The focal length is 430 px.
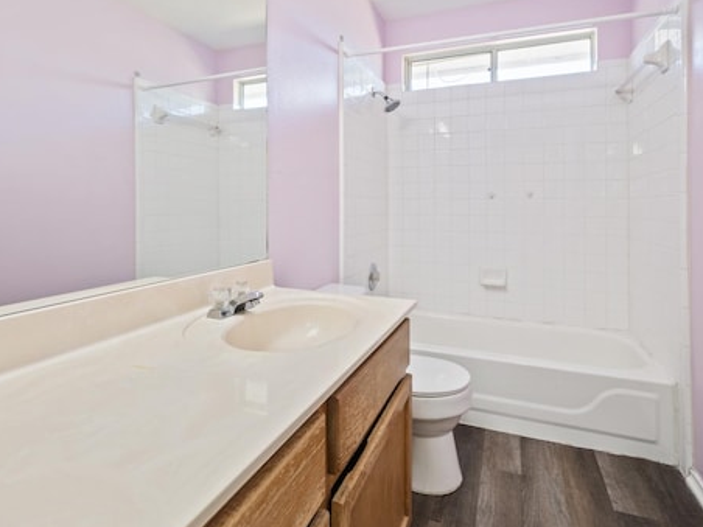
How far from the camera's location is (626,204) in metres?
2.69

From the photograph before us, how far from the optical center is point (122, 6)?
0.99 meters

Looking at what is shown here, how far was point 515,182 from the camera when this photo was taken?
289 centimetres

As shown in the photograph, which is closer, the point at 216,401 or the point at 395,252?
the point at 216,401

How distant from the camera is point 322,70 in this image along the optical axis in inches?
80.6

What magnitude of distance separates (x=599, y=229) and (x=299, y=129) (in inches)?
79.1

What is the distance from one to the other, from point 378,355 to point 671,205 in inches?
67.6

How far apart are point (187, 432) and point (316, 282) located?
4.82 ft

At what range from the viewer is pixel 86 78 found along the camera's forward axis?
2.92 ft

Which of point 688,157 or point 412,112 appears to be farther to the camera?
point 412,112

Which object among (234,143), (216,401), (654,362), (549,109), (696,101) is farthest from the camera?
(549,109)

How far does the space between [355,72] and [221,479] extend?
2.40 metres

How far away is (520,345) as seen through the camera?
9.41 feet

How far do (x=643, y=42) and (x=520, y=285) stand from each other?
59.1 inches

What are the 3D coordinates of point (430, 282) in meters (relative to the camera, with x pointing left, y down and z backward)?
(-0.55, 0.13, -3.11)

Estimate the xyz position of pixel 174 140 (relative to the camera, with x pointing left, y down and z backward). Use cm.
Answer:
(51, -36, -119)

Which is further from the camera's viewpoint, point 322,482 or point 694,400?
point 694,400

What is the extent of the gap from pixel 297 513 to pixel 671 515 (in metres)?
1.63

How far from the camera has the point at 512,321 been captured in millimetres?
2934

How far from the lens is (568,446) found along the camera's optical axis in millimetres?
2099

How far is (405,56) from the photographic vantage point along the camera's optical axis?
311 centimetres

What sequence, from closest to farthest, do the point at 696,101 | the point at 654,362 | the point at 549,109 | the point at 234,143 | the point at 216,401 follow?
the point at 216,401 → the point at 234,143 → the point at 696,101 → the point at 654,362 → the point at 549,109

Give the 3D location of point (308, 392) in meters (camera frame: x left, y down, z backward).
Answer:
(0.07, 0.21, -0.70)
